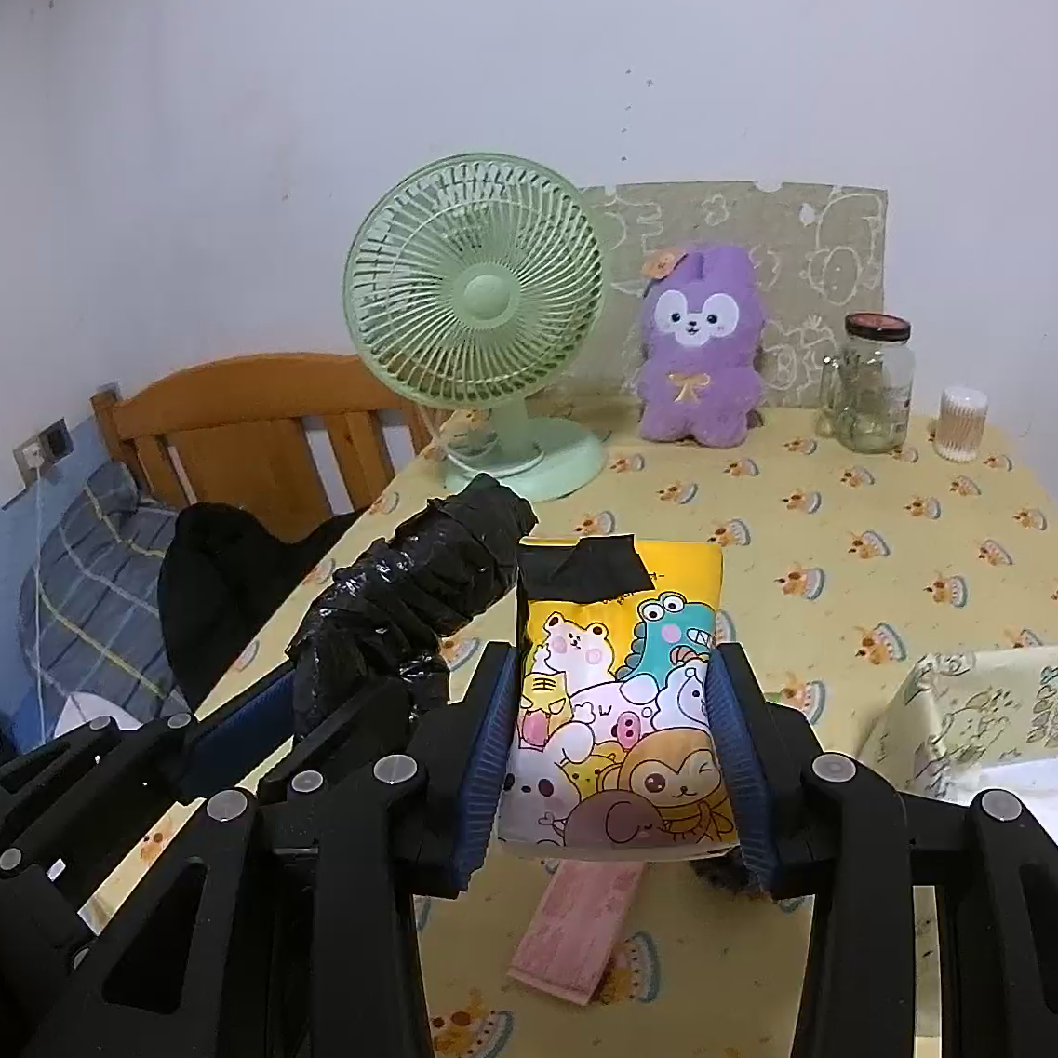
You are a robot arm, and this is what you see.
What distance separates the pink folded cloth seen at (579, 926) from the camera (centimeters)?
The camera is 21.1 cm from the pink folded cloth seen at (579, 926).
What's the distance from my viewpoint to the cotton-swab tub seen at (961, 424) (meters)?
Estimated at 0.524 m.
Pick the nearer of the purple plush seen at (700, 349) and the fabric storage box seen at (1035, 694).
The fabric storage box, it seems.
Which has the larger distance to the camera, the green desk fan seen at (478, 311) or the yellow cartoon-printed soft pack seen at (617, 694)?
I'd go with the green desk fan.
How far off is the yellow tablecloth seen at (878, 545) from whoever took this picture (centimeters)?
Depth: 43.7 cm.
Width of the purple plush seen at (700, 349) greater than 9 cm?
yes
